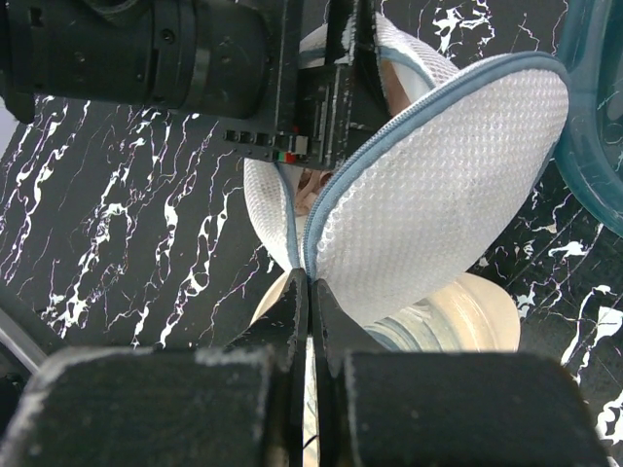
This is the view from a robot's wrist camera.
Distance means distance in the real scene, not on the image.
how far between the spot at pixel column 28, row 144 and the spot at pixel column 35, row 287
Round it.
8 in
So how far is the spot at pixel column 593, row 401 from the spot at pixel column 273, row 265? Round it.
10 in
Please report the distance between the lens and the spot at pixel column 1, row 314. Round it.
18 in
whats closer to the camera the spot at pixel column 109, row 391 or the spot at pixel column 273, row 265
The spot at pixel column 109, row 391
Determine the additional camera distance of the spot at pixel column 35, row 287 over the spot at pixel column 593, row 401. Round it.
8 in
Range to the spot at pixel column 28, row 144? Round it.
19 in
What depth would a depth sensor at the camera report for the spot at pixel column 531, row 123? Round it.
6 in
